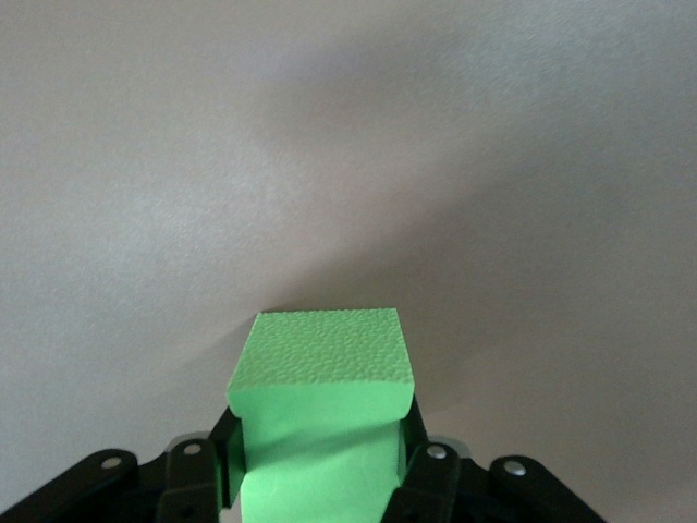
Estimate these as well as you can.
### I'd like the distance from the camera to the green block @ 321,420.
5.4 in

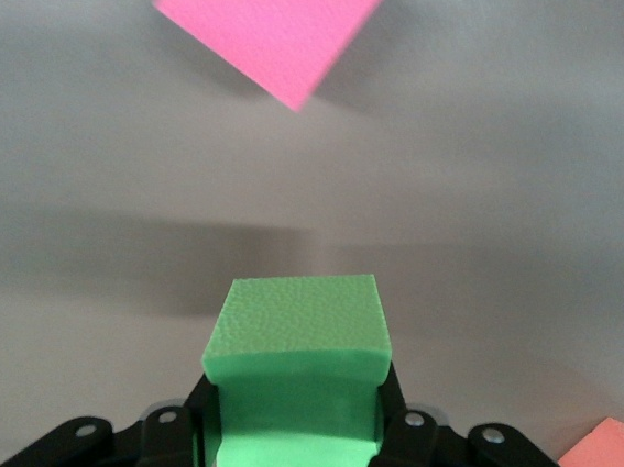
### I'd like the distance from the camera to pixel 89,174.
9.2 in

